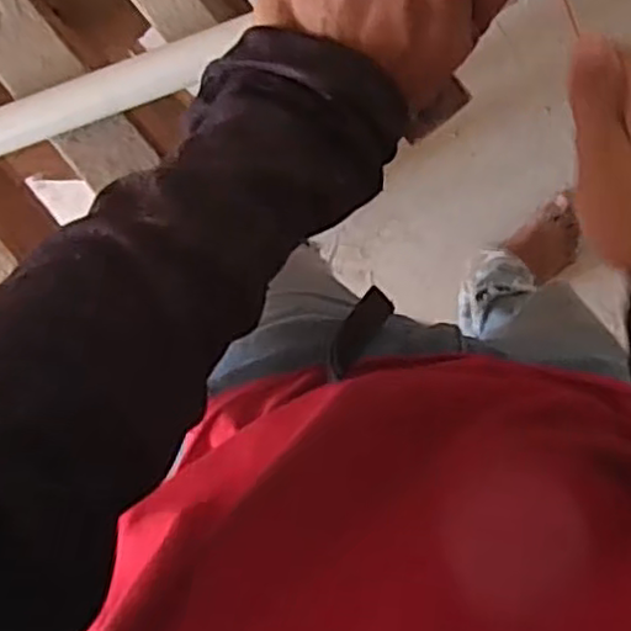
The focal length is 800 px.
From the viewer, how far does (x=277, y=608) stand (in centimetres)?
23.6

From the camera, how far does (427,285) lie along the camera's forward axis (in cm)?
124.9

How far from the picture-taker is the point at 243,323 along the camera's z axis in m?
0.333

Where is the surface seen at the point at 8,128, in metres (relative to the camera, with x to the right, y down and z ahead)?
(-0.147, -0.093, 0.399)

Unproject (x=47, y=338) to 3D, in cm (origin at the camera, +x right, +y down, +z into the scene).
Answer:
(-8.4, 0.5, 27.5)

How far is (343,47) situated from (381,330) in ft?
0.857

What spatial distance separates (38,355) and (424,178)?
3.294 feet

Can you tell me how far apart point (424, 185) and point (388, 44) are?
91.3 centimetres

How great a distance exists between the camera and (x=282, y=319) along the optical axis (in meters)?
0.544

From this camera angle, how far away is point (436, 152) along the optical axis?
1.200m

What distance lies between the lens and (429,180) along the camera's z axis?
1.215 metres

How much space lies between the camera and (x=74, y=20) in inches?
17.63

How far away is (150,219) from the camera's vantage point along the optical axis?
0.300 metres

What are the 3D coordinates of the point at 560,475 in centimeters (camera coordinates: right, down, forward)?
(9.2, 5.8, 30.4)

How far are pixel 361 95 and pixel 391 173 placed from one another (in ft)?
3.037

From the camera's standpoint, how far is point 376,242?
1.309 metres

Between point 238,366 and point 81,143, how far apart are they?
177 millimetres
